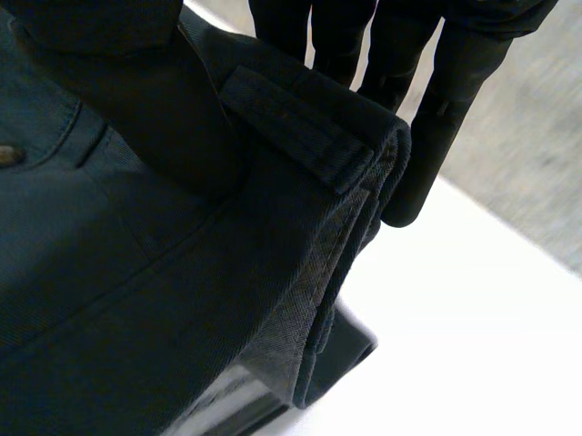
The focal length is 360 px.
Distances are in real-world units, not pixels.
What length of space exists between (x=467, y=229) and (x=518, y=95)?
0.208m

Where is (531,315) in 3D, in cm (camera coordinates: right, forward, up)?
(23.5, 34.3, -9.7)

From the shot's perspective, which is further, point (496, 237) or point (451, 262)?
point (496, 237)

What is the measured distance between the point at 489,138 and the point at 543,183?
0.317 ft

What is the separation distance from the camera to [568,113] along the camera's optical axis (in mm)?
465

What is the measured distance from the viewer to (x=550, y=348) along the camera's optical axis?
314 mm

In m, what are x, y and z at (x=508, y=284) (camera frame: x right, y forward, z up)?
(0.231, 0.371, -0.073)

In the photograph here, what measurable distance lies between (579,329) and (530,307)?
0.245 ft

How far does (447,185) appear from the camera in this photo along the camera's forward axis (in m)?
0.547

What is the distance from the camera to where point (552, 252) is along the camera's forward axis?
0.527 metres

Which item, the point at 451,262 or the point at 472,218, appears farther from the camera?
the point at 472,218

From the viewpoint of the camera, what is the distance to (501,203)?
538mm

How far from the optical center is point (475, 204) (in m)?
0.541

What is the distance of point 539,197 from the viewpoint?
512 millimetres

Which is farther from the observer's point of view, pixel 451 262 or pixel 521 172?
pixel 521 172

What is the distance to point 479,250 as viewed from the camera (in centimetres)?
40.4

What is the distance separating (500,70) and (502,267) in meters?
0.273

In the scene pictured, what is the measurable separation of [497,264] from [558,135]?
8.77 inches

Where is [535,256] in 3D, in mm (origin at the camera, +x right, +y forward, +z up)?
(343, 493, -58)

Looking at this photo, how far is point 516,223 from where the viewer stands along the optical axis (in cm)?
53.7

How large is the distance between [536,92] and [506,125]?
5.3 cm
